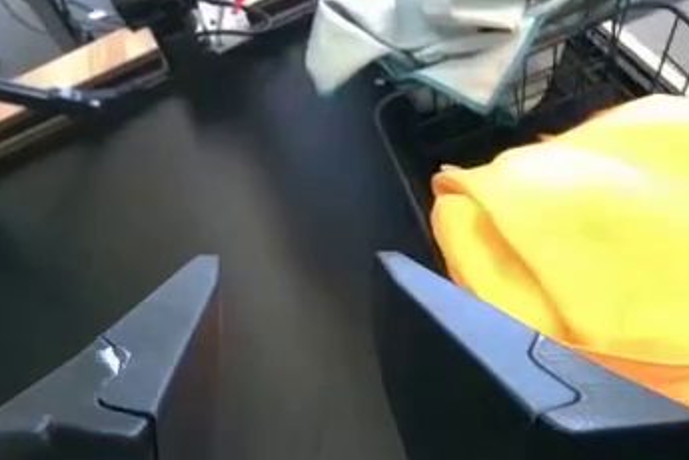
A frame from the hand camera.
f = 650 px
Operator: Please say if the orange microfiber cloth @ (616, 233) is on the left or right of the tool. Tell me briefly.
Robot: My answer: right.
Operator: From the tips of the fingers, how far forward along the approach axis is the orange microfiber cloth @ (616, 233)? Tell me briefly.
Robot: About 221 millimetres, forward only.
